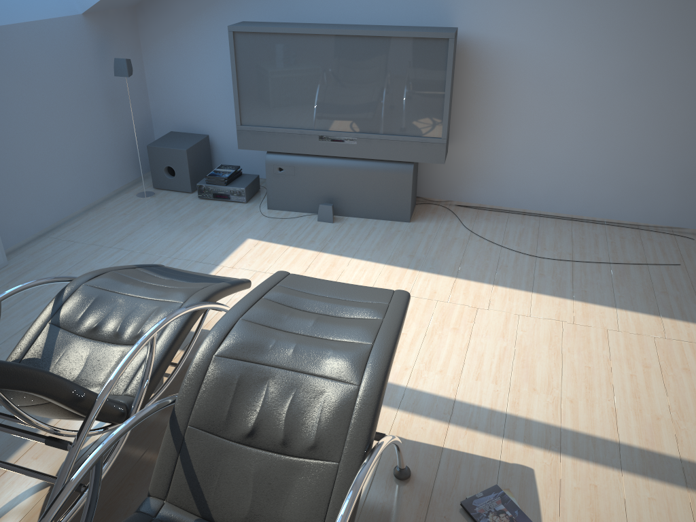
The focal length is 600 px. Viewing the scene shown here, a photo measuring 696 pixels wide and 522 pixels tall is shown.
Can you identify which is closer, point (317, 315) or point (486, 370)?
point (317, 315)

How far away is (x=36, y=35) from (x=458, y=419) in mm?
3914

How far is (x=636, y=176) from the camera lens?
462 centimetres

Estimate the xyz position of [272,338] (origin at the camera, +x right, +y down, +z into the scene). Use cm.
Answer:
(-28, 29, 225)

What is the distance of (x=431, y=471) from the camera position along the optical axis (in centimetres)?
257

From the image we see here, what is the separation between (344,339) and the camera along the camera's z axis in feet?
7.35

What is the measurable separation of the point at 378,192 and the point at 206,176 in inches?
59.6

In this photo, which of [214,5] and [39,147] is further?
[214,5]

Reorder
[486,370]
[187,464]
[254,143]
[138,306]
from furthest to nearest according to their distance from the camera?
[254,143] > [486,370] > [138,306] > [187,464]

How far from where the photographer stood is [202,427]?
2.07m

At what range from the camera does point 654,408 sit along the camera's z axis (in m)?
2.92

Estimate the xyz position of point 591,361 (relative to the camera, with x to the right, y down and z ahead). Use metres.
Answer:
(1.31, 0.54, 3.25)

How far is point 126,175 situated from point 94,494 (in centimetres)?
419

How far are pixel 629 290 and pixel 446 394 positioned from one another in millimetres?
1678

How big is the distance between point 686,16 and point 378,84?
212 cm

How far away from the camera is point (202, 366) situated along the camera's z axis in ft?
7.09

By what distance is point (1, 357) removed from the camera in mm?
3276

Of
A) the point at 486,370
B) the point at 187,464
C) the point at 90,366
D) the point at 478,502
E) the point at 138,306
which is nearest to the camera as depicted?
the point at 187,464

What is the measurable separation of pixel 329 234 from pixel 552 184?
6.05 ft

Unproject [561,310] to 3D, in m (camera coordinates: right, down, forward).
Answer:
(1.31, 0.31, 3.70)

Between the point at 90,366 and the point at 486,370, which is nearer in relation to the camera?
the point at 90,366

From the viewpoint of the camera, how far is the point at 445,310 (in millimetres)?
3702

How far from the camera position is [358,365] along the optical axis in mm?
2094
